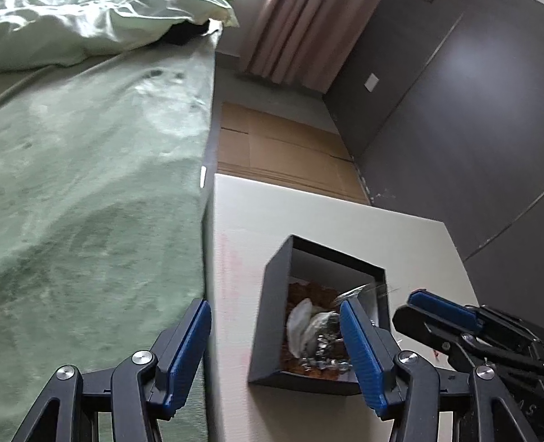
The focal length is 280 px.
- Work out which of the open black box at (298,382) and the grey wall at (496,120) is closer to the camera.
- The open black box.
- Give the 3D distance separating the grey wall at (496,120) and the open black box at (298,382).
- About 942mm.
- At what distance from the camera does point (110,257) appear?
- About 211mm.
